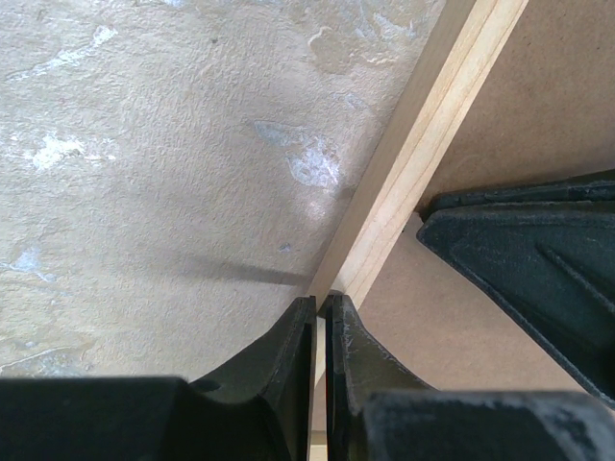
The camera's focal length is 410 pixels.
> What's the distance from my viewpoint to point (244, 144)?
Roughly 12.8 cm.
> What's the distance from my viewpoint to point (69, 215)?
Roughly 12.9 cm.
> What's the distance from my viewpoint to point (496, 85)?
Roughly 12.6 cm.
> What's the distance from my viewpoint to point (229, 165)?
Roughly 13.0 cm.
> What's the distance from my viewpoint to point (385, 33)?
Roughly 12.0 cm.
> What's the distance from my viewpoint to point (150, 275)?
Roughly 14.4 cm.
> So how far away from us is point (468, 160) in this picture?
Roughly 13.7 cm.
